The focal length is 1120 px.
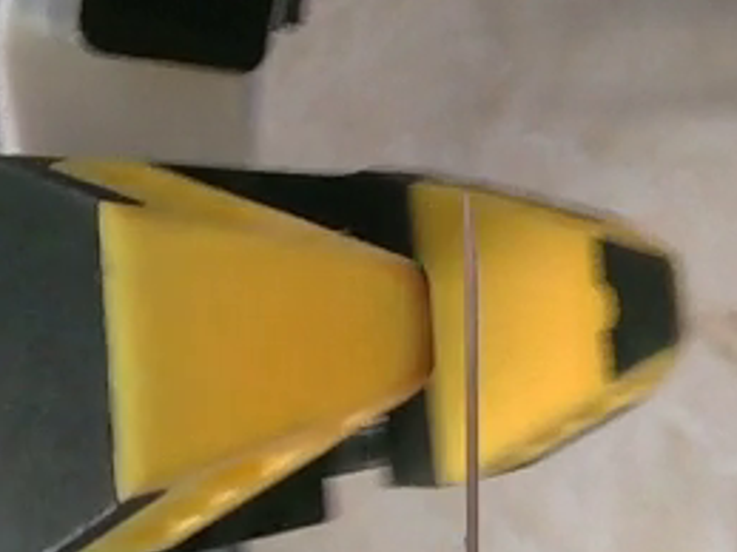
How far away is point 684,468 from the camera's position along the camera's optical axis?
35.1cm

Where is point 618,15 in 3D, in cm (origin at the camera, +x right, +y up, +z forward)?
(8.9, 9.2, 38.8)

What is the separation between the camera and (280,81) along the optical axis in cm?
73.7

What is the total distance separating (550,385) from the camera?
18.5 centimetres

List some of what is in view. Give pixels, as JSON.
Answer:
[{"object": "card", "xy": [470, 379]}]

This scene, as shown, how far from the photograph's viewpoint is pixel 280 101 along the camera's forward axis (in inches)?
28.93

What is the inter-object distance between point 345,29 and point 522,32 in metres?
0.198

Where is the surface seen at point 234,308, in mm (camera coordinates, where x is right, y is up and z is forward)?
(-16, -4, 135)

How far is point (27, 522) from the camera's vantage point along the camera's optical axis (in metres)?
0.152

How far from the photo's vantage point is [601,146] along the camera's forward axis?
39.7 centimetres

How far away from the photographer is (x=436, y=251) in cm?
20.7

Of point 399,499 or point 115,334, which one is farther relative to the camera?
point 399,499

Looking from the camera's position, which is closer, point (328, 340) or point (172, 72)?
point (328, 340)

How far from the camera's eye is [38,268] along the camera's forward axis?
5.85 inches

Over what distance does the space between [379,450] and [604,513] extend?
0.635 ft

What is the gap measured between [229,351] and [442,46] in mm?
403

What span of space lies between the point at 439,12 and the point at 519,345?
1.177 ft
